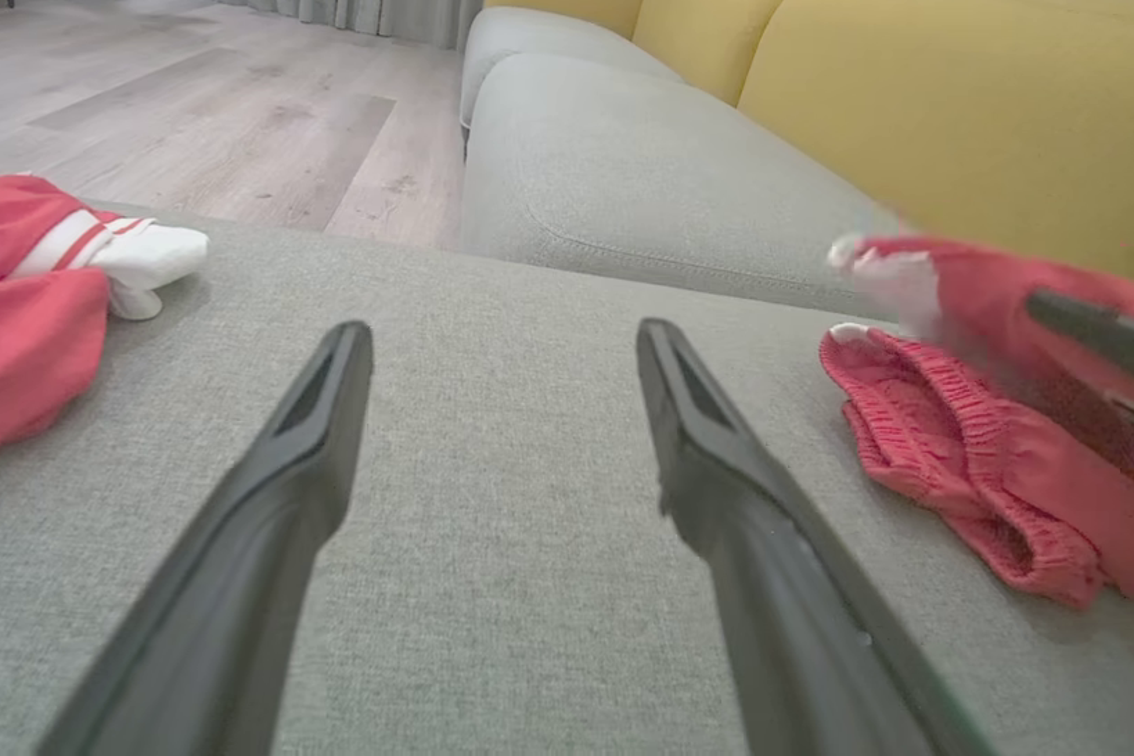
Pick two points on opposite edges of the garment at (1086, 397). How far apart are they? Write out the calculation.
Physical span: about 12.0 cm
Edges: (1045, 593), (1113, 277)
Apparent span = sqrt((1113 - 1045)^2 + (593 - 277)^2) = 323 px
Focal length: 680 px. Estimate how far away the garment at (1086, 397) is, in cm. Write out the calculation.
Distance = focal length * physical span / apparent span = 680 * 12.0 / 323 = 25.3 cm
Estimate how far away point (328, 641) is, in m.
0.189
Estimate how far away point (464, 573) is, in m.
0.216
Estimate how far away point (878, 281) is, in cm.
31.4
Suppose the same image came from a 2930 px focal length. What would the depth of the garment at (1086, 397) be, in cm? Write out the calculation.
Distance = focal length * physical span / apparent span = 2930 * 12.0 / 323 = 108.9 cm
